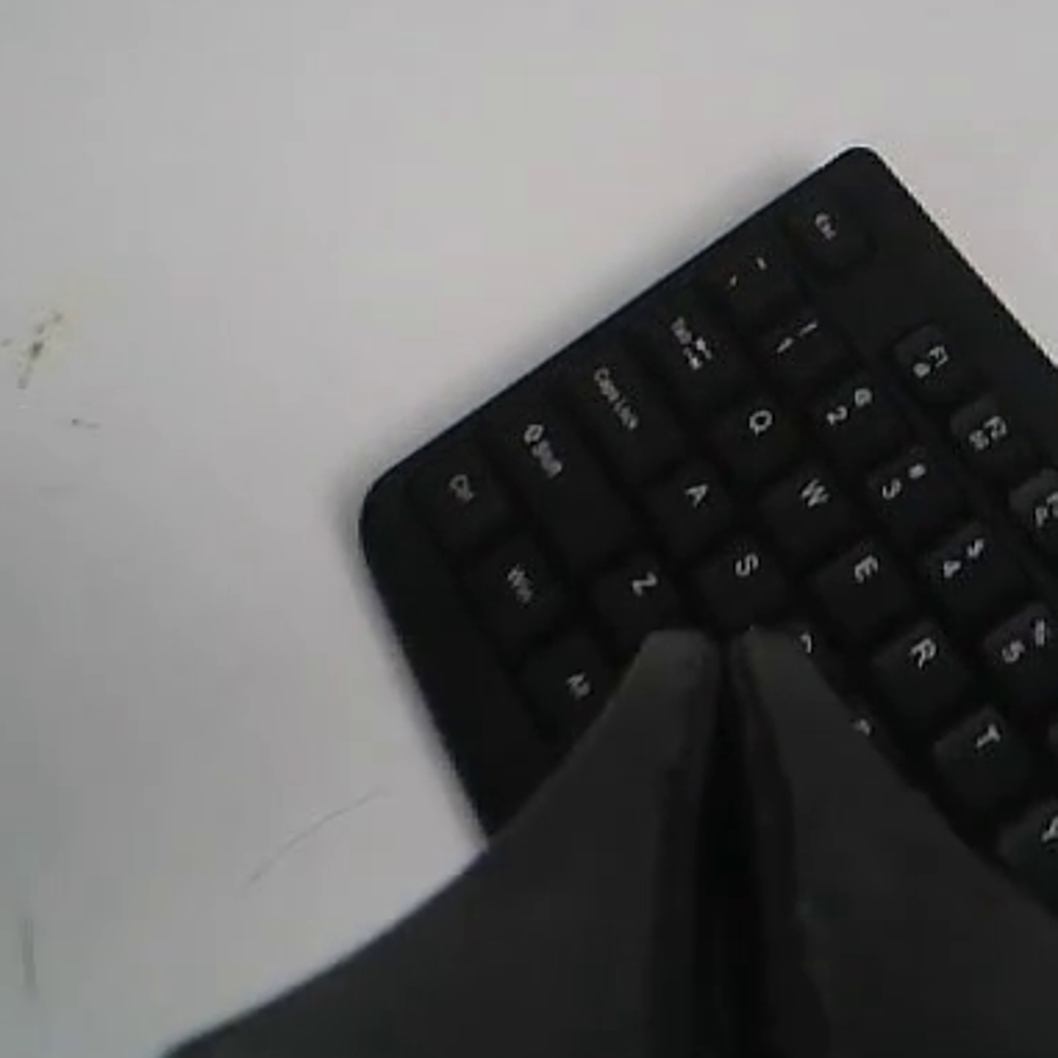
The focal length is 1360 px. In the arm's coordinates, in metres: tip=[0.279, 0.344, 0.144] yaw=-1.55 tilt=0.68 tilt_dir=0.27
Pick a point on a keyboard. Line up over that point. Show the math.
Keyboard: at (812, 440)
Going straight down, the gripper lands at: (846, 828)
Error right in the picture ≈ -0.004 m
Error up in the picture ≈ 0.075 m
Picture right, in the arm's axes = (cos(yaw), sin(yaw)) = (cos(-1.55), sin(-1.55)) = (0.021, -1.000)
Picture up, in the arm's axes = (-sin(yaw), cos(yaw)) = (1.000, 0.021)
Move = error right × picture right + error up × picture up = -0.004 × (0.021, -1.000) + 0.075 × (1.000, 0.021) = (0.075, 0.006) m
Target = tip + move = (0.279, 0.344) + (0.075, 0.006) = (0.354, 0.350) m
Length of the move = √(0.075² + 0.006²) = 0.075 m
Lined up before moving (within 0.02 m)? 0.075 ≥ 0.02, so no
